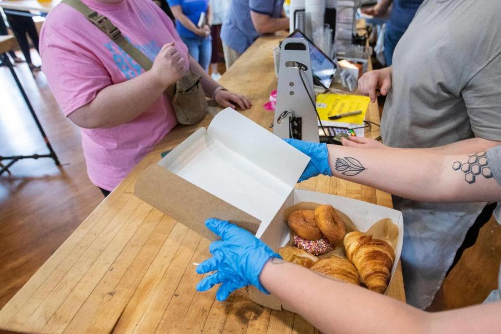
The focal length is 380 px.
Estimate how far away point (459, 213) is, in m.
0.893
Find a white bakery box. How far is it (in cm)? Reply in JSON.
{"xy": [243, 185], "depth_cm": 72.7}
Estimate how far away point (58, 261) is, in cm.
74.5
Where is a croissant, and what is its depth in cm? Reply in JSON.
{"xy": [370, 259], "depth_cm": 64.4}
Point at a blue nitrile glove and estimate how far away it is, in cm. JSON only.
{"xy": [233, 260], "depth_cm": 61.4}
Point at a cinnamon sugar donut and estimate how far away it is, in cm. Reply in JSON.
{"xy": [329, 223], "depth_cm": 70.6}
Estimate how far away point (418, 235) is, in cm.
94.5
